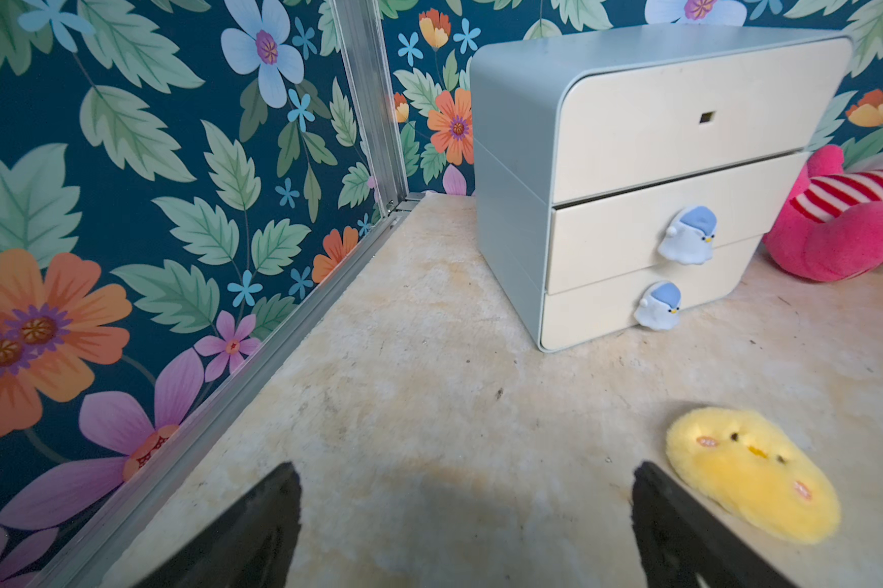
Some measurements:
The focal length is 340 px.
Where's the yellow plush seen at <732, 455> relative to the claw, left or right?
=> right
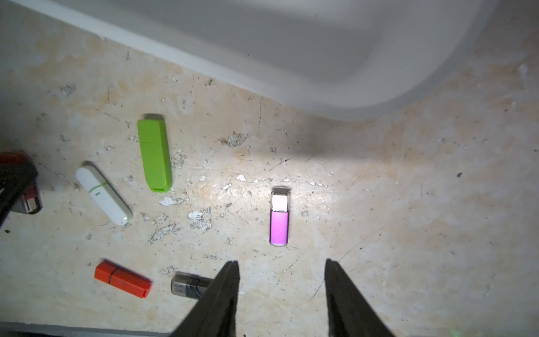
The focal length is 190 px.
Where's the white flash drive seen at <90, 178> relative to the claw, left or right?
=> left
